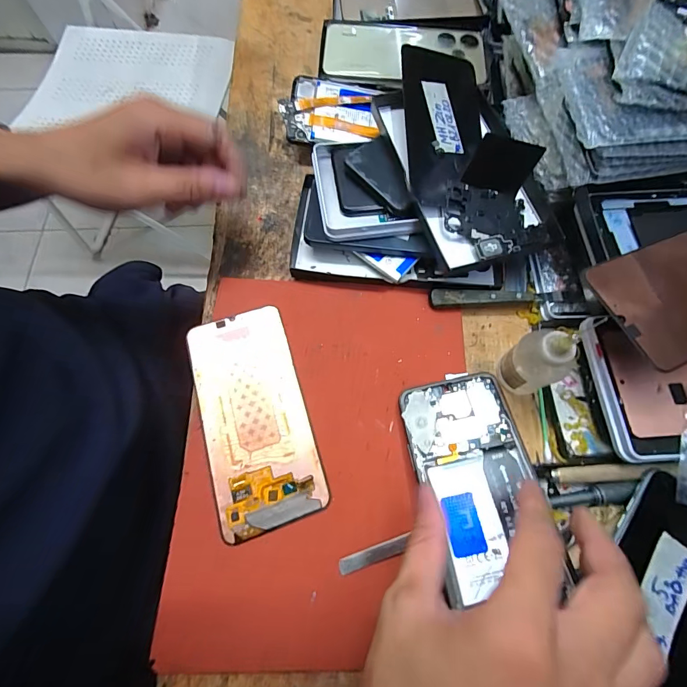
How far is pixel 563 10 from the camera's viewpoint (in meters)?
0.246

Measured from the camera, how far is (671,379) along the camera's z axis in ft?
0.815

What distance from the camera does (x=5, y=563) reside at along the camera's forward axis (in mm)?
271

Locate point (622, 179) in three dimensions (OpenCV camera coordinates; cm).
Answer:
(19.6, -11.6, 24.1)

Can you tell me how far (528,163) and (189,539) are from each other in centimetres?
35.8

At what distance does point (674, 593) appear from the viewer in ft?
0.749

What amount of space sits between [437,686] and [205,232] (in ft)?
3.755

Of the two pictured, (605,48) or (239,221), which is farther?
(239,221)

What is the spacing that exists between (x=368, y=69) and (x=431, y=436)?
35.4cm

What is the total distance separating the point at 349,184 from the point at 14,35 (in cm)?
162.8

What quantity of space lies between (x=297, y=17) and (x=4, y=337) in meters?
0.449

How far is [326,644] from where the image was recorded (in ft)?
0.840

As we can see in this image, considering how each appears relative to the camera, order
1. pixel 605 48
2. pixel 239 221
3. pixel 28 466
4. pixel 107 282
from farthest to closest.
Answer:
pixel 107 282
pixel 239 221
pixel 28 466
pixel 605 48

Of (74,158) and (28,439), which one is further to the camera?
(28,439)

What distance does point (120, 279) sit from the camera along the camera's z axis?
0.481 meters

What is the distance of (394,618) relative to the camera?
18.4 cm

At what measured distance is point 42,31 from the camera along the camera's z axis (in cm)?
119.2

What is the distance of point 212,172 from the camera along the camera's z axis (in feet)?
0.860

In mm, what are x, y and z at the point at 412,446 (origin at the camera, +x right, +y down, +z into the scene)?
(50, 70, 276)

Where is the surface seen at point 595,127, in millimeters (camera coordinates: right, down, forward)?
(159, -137, 214)

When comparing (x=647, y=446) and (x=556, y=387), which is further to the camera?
(x=556, y=387)

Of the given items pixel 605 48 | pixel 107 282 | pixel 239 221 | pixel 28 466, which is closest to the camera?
pixel 605 48

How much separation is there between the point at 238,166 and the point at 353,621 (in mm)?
306
